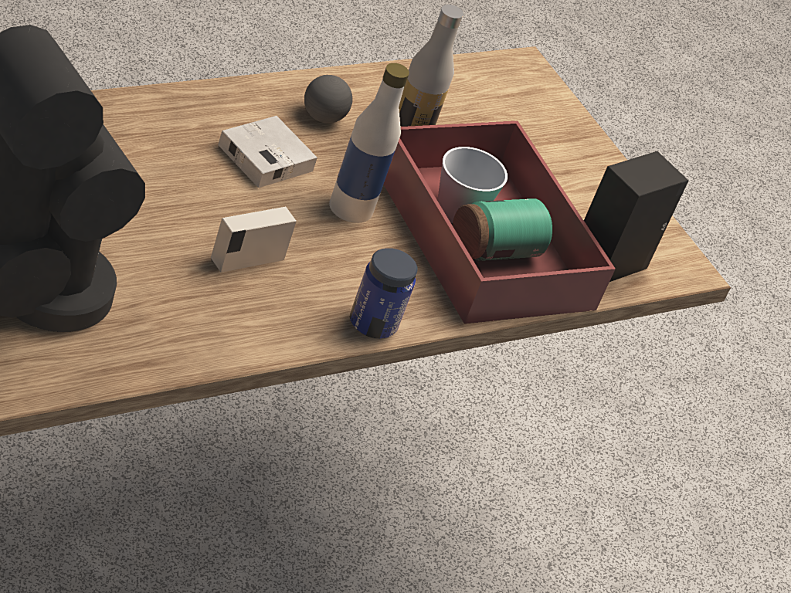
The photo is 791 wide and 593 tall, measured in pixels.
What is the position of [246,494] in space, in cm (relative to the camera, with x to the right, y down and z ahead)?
(-23.5, 31.4, 327.9)

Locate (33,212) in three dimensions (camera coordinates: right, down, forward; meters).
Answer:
(-0.402, -0.093, 2.300)

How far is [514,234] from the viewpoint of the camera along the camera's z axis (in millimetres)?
2687

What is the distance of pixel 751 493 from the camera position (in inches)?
141.76

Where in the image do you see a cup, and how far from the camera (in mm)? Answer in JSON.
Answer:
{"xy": [469, 178], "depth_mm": 2800}

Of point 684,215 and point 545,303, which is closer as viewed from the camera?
point 545,303

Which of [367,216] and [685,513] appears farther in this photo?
[685,513]

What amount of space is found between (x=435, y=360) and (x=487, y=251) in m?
0.963

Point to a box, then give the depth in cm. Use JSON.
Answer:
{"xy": [267, 151], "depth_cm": 273.8}

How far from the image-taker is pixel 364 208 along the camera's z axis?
2706mm

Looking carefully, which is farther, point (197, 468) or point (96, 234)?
point (197, 468)

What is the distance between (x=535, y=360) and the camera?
12.149ft

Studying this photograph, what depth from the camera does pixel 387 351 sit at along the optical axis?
8.400ft

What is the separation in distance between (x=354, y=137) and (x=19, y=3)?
161.8cm

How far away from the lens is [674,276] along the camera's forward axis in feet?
9.257

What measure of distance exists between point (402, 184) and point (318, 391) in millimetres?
819

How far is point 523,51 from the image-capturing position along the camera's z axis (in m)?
3.128

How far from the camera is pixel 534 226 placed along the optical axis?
8.864 ft

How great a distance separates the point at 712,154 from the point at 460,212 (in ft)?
5.715
